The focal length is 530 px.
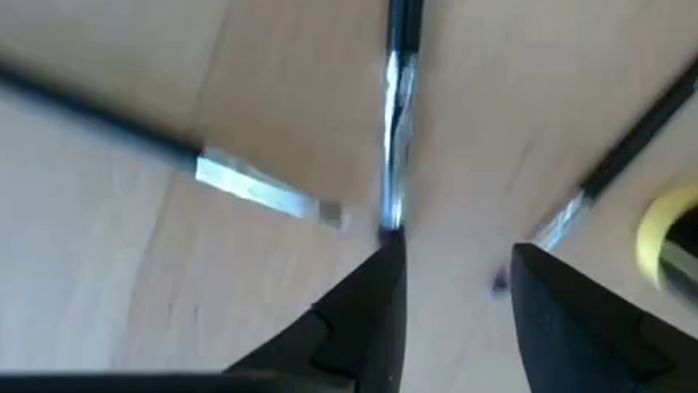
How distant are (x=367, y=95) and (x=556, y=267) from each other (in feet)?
0.21

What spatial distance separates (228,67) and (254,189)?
3.0 cm

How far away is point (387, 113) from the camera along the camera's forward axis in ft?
0.42

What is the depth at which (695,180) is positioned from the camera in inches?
5.82

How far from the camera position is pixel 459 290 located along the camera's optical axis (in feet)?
0.50

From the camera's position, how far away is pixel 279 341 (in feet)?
0.22

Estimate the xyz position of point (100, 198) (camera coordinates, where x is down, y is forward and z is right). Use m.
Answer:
(0.000, 0.134, -0.058)

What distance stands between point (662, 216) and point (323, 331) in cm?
12.2

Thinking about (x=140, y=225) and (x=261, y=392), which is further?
(x=140, y=225)

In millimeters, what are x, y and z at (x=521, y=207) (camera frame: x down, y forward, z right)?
(3, 145, 49)

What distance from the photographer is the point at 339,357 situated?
62 millimetres

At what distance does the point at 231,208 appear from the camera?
13.7 centimetres

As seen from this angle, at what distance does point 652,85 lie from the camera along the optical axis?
0.14m

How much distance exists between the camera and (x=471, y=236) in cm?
14.7

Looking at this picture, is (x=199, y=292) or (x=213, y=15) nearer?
(x=213, y=15)

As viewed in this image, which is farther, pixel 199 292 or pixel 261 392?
pixel 199 292

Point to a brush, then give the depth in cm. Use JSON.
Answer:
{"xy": [398, 66], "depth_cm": 12.5}

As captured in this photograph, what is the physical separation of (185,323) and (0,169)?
0.06 meters
